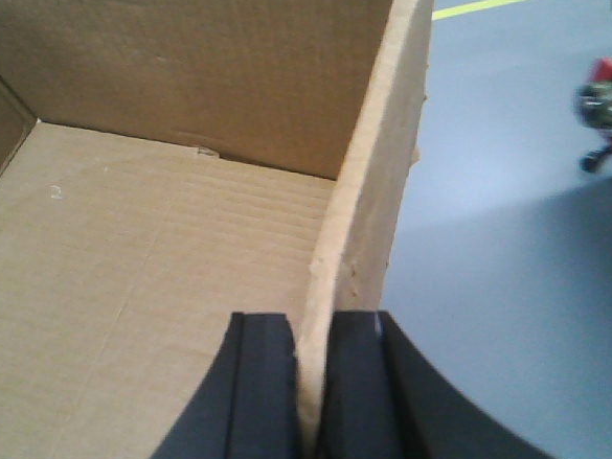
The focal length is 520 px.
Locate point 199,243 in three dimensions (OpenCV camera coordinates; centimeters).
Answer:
(-6.9, 0.9, 33.3)

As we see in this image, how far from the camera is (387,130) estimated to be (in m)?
0.132

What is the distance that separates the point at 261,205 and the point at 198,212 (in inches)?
1.66

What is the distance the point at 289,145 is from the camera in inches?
12.67

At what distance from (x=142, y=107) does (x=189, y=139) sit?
0.120ft

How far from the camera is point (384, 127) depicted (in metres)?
0.126

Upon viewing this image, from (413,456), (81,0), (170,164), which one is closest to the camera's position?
(413,456)

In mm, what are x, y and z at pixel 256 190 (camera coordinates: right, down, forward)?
(-33, -26, 345)

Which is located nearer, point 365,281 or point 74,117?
point 365,281

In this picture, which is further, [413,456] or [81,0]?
[81,0]

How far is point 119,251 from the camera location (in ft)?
1.104

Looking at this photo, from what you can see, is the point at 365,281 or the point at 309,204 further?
the point at 309,204

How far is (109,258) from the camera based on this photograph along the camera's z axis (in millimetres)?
335

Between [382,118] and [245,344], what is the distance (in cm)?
6.0

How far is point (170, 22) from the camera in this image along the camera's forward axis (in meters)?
0.262

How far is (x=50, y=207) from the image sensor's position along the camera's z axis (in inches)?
14.40

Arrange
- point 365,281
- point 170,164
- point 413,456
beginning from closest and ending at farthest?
1. point 413,456
2. point 365,281
3. point 170,164

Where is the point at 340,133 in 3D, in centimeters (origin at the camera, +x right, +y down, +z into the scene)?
(2.0, -5.6, 29.6)

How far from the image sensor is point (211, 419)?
0.079 m

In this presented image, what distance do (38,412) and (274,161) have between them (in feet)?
0.658

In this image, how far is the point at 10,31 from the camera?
0.316 m

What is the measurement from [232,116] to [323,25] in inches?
3.91
